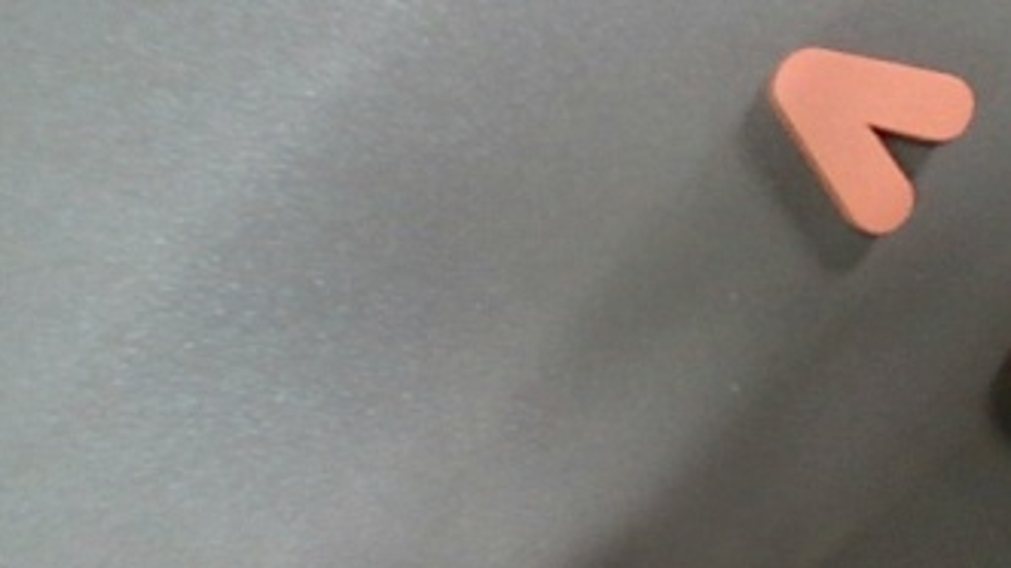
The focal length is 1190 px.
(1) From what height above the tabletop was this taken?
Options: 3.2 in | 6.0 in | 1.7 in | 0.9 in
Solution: 6.0 in
